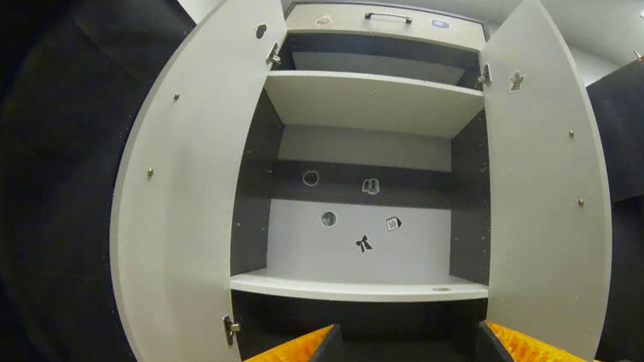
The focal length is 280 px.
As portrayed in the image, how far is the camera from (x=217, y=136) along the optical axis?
376 millimetres

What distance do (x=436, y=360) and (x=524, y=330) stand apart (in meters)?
0.255

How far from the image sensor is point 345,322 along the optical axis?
1.980 ft

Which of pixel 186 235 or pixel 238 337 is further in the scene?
pixel 238 337

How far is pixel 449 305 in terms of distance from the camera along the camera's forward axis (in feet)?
1.791

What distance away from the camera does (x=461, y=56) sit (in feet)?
1.758

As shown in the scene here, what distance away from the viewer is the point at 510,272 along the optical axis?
12.37 inches

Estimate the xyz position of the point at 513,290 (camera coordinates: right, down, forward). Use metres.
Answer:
(0.264, 0.179, 0.295)

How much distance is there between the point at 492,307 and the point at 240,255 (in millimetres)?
473

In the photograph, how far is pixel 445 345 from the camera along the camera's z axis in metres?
0.480

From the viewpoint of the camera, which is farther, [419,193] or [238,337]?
[419,193]

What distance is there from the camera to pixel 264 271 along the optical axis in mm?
620

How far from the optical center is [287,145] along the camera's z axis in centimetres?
74.5

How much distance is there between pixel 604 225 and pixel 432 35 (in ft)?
1.868

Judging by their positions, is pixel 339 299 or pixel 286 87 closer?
pixel 339 299

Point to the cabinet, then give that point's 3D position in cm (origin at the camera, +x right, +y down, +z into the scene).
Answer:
(368, 152), at (11.7, -8.3, 71.1)

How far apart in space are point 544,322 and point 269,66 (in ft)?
2.190

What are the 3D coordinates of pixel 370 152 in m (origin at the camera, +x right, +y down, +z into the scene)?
(0.124, -0.086, 0.711)
